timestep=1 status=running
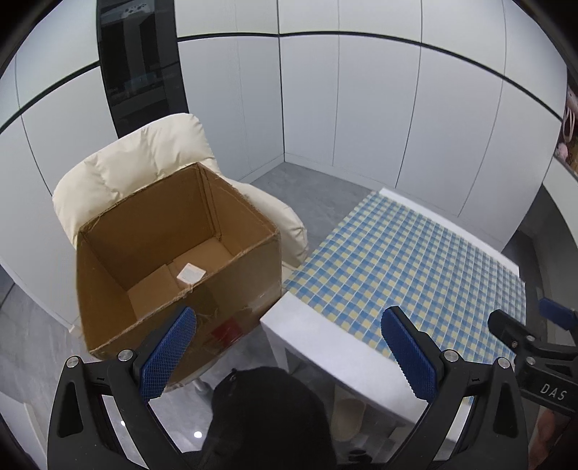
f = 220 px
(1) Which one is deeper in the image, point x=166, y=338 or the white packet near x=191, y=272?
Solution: the white packet near x=191, y=272
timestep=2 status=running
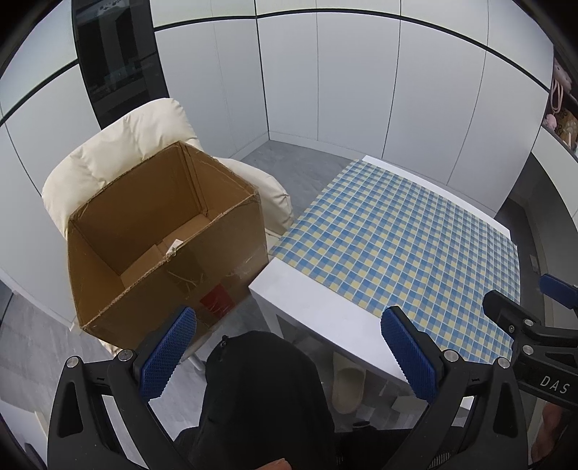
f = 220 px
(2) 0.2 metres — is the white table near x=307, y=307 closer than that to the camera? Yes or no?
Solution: no
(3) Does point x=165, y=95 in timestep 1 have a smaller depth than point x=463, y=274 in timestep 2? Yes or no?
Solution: no
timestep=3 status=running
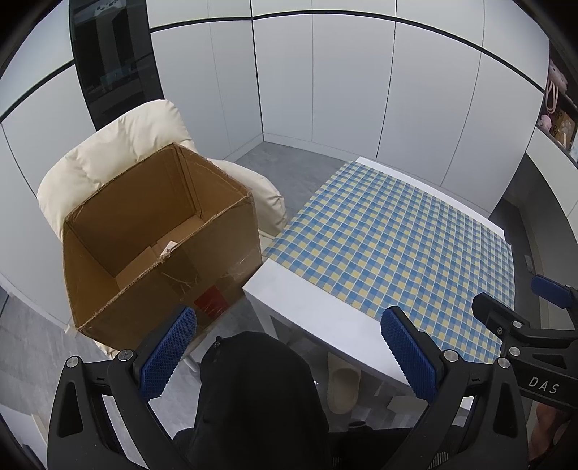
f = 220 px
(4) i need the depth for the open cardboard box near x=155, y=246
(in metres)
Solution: about 0.487 metres
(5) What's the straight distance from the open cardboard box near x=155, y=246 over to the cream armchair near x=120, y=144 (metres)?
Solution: about 0.331 metres
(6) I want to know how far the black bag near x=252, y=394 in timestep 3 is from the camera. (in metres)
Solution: about 0.190 metres
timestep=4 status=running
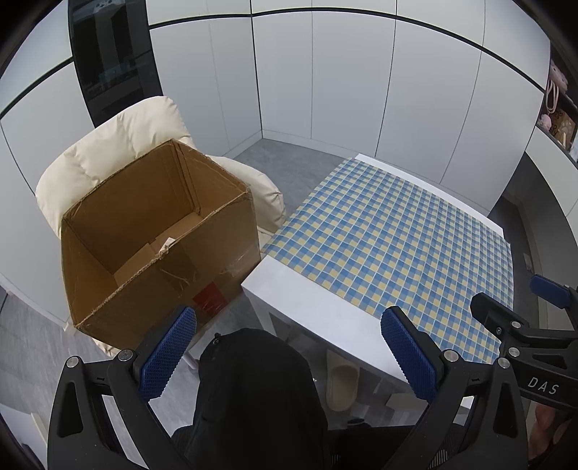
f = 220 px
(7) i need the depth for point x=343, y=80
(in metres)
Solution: about 1.004 metres
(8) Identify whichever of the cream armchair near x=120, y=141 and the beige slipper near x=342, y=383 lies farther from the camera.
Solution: the beige slipper
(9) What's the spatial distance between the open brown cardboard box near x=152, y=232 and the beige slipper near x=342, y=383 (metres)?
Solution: about 0.715 metres
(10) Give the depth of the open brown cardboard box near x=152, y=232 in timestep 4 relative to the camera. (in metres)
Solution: about 0.473 metres
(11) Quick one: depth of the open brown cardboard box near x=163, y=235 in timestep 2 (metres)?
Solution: about 0.495 metres
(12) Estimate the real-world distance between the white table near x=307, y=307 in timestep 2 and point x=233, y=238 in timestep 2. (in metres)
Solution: about 0.166 metres
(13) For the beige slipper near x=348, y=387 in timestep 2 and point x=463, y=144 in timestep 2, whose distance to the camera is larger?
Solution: point x=463, y=144 in timestep 2
